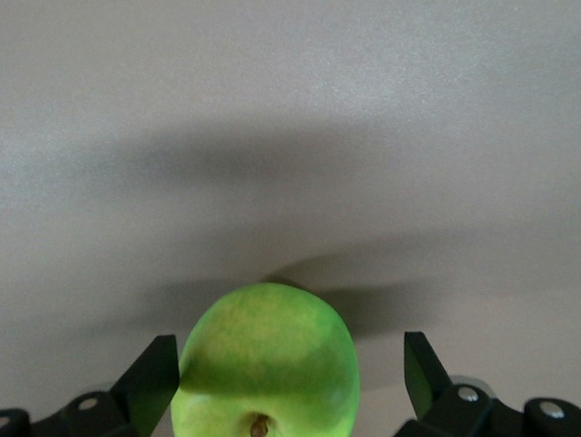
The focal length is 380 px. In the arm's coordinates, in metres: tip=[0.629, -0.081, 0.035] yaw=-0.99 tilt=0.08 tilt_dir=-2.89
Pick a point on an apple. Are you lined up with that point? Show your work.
Apple: at (264, 363)
Going straight down, the gripper lands at: (292, 340)
Offset right in the picture: about -0.009 m
Offset up in the picture: about 0.002 m
Picture right, in the arm's axes = (cos(yaw), sin(yaw)) = (cos(-0.99), sin(-0.99)) = (0.549, -0.836)
Picture up, in the arm's axes = (-sin(yaw), cos(yaw)) = (0.836, 0.549)
Move = offset right * picture right + offset up * picture up = -0.009 * (0.549, -0.836) + 0.002 * (0.836, 0.549) = (-0.003, 0.009) m
Goal = tip + move = (0.629, -0.081) + (-0.003, 0.009) = (0.626, -0.072) m
Distance to move = sqrt((-0.003)^2 + 0.009^2) = 0.009 m
Lined up (within 0.02 m)? 0.009 < 0.02, so yes
